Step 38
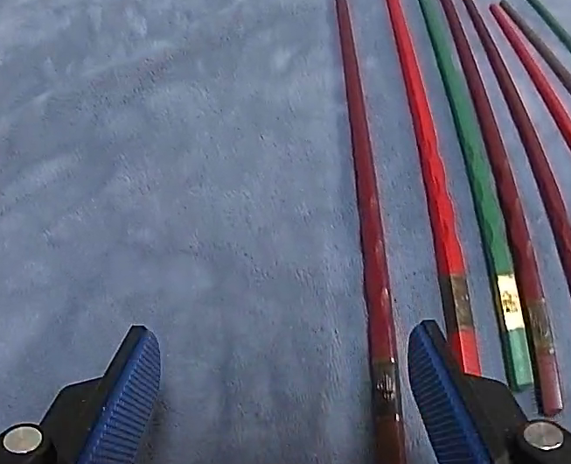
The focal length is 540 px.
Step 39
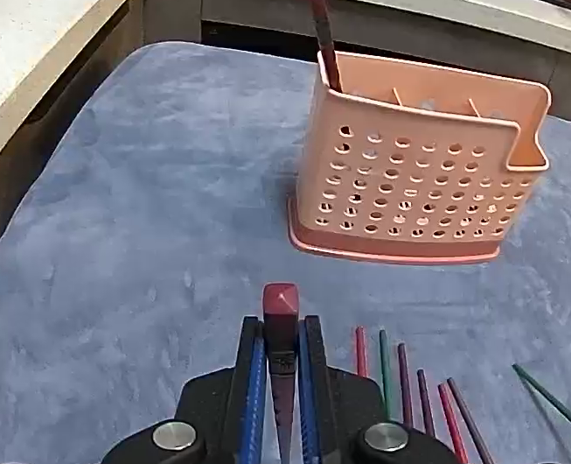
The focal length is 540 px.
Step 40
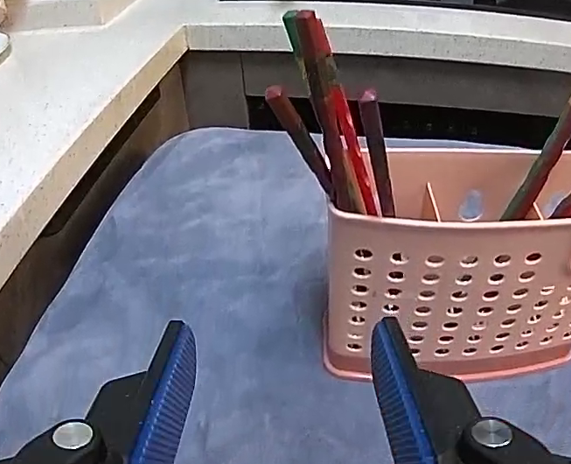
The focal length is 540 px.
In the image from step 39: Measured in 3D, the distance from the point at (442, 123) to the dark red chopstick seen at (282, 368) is 25.2 cm.
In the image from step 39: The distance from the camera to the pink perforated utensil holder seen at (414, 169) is 36.4 cm.
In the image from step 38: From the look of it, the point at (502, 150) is 20.4 cm from the camera.
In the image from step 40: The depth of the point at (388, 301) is 30.4 cm.
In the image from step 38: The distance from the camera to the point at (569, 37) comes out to 24.9 cm.
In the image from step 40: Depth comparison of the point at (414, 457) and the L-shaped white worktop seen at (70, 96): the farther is the L-shaped white worktop seen at (70, 96).
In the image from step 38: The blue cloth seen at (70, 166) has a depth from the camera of 19.5 cm.
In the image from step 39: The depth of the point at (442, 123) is 33.1 cm.
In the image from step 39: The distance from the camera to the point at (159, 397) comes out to 32.6 cm.
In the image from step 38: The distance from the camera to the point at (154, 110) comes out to 21.0 cm.
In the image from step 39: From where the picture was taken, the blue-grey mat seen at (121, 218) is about 42.0 cm away.
